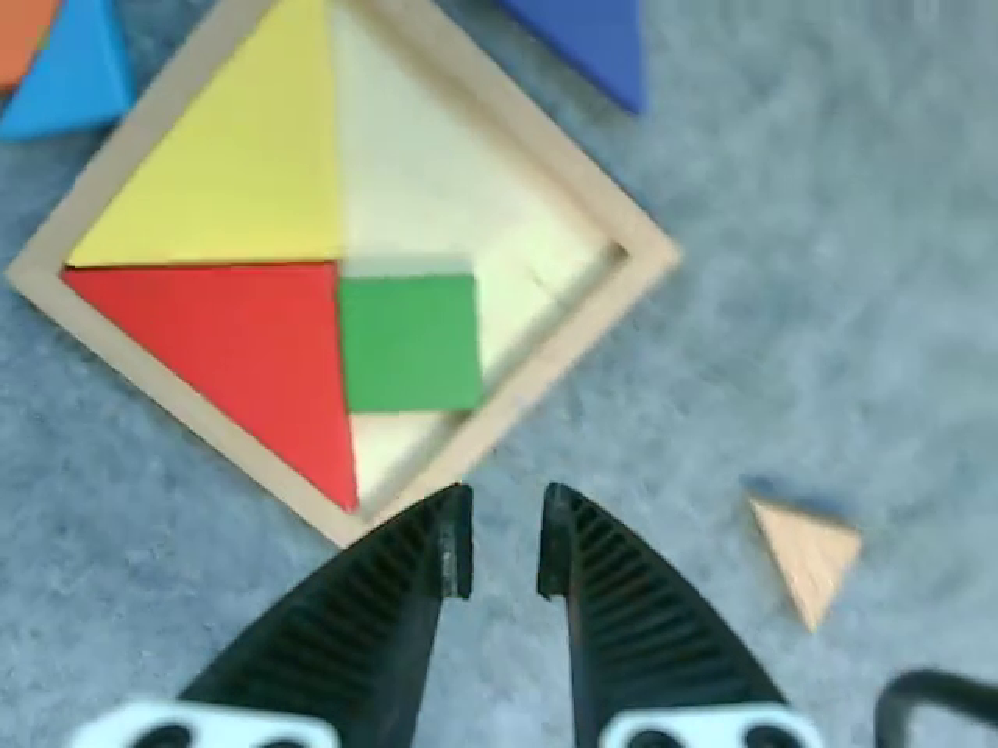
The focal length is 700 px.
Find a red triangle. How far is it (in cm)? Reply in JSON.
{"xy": [234, 349], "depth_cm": 17.9}
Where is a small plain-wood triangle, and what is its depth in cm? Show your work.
Position in the image: (806, 553)
Edges: (779, 565), (855, 530)
Span in the image = √((855 - 779)² + (565 - 530)²) = 84 px
Physical span ≈ 2.3 cm
Distance from the camera = focal length × physical span / span in the image = 700 × 2.3 / 84 = 19.2 cm
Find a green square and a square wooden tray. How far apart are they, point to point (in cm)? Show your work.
Green square: pixel (410, 343), depth ≈ 17.8 cm
Square wooden tray: pixel (643, 256), depth ≈ 17.7 cm
Gap across the image ≈ 6.3 cm
Depth gap = 17.8 - 17.7 = 0.1 cm
Total distance = √(gap across the image² + depth gap²) = √(6.3² + 0.1²) = 6.3 cm
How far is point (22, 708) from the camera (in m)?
0.211
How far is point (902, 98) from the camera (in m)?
0.178
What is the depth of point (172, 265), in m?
0.174
